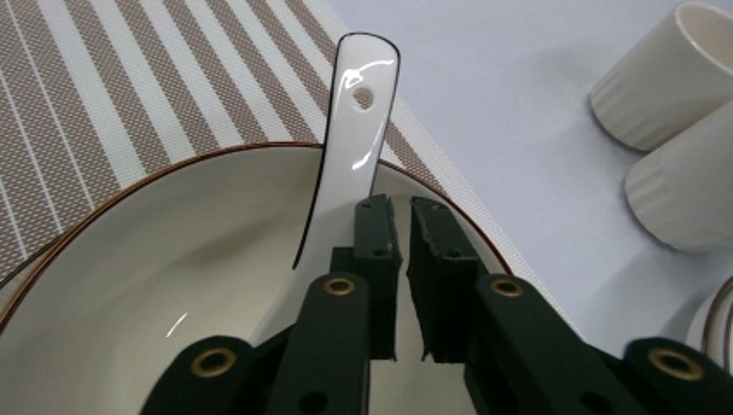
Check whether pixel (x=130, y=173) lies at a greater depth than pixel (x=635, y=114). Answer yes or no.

No.

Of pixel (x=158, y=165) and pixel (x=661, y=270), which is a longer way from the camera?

Pixel (x=661, y=270).

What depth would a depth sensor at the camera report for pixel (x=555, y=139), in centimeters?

23.7cm.

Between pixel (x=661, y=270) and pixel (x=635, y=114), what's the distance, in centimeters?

9.4cm.

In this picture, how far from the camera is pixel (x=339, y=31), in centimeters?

23.4cm.

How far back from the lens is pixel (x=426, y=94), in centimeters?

22.8cm.

